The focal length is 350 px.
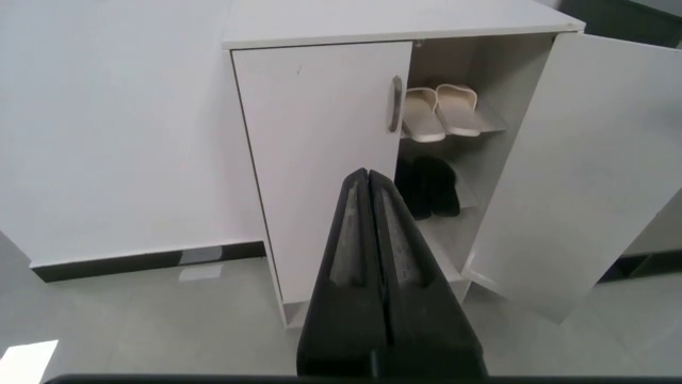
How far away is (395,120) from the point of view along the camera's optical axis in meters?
0.587

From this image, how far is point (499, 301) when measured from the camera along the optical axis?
1097mm

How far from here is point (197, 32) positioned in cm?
66.5

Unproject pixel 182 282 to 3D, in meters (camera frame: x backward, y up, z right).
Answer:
(-1.088, -0.271, -0.497)

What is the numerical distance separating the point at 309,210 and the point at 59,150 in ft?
1.969

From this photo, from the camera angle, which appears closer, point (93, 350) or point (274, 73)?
point (274, 73)

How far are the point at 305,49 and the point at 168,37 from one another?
13.86 inches

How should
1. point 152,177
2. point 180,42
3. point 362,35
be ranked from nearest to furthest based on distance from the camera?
point 362,35
point 180,42
point 152,177

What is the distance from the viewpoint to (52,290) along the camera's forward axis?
1.050m

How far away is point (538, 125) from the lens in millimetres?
674

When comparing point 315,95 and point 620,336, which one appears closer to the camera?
point 315,95

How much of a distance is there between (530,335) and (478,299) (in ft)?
0.559

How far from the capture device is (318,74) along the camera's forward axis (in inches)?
20.03

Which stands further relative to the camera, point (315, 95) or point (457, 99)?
point (457, 99)

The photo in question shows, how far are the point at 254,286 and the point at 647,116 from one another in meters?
1.032

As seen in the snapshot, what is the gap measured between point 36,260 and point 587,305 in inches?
67.22

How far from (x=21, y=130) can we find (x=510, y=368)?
1339mm

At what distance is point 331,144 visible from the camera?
61.3 cm

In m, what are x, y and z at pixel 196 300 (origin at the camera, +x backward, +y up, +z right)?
(-1.052, -0.317, -0.438)

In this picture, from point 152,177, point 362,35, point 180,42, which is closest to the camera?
point 362,35

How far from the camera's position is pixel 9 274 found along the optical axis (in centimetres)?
107.5

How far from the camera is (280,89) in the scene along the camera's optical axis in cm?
51.3

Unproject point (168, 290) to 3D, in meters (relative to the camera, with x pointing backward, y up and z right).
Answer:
(-1.068, -0.293, -0.532)
